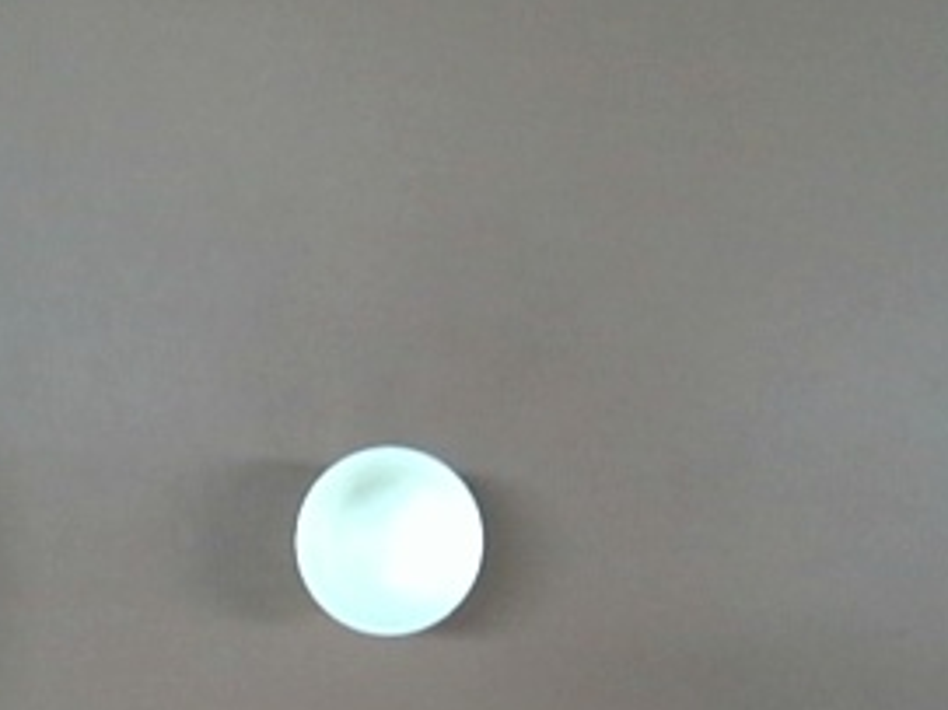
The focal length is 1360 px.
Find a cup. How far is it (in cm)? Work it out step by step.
Pixel: (390, 543)
Endpoints: (388, 445), (388, 638)
Span in the image = 638 − 445 = 193 px
Actual span ≈ 8.1 cm
Depth = focal length × actual span ÷ span in the image = 1360 × 8.1 ÷ 193 = 57.1 cm
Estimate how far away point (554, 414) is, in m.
0.641
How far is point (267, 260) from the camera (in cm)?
63.6
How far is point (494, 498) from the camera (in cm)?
64.3
